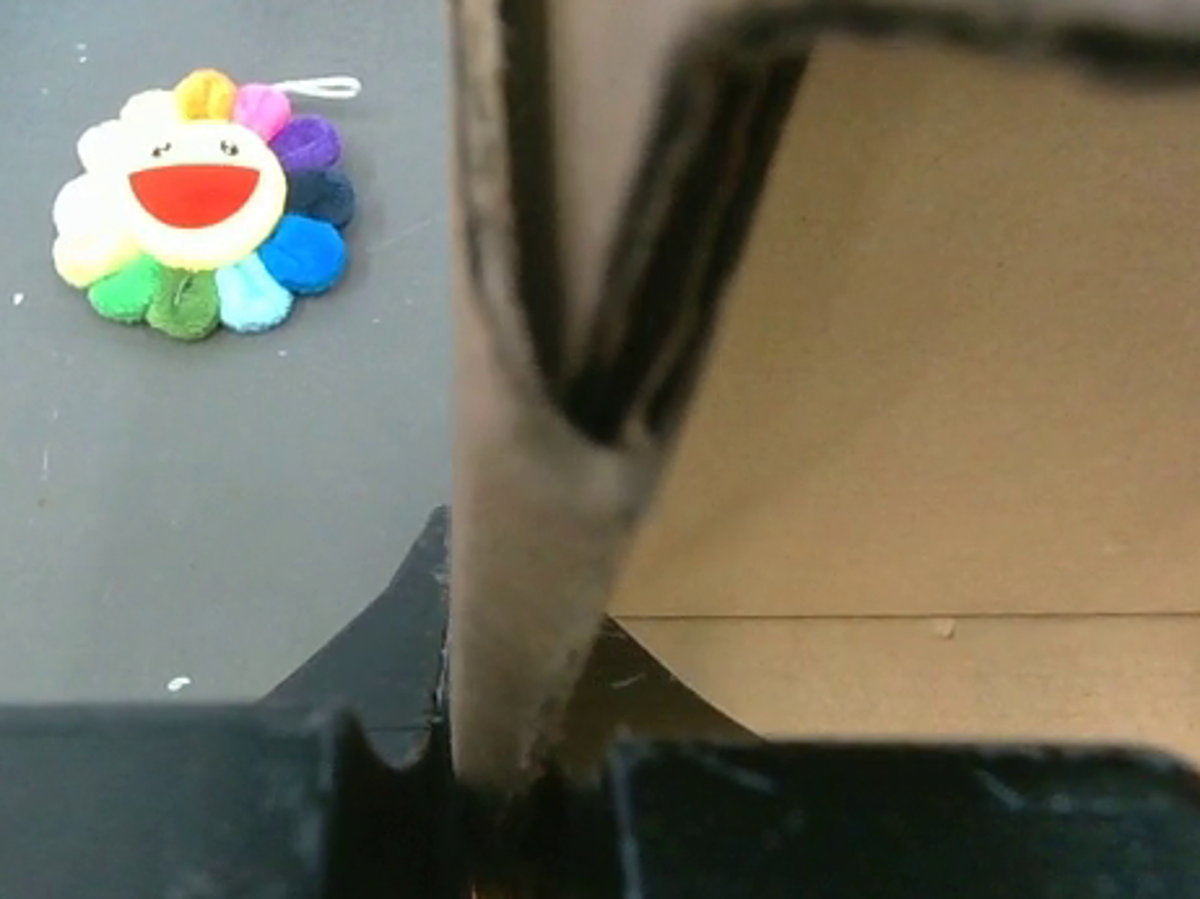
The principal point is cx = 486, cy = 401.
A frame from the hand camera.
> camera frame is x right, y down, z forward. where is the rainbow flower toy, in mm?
(-65, -46, 237)
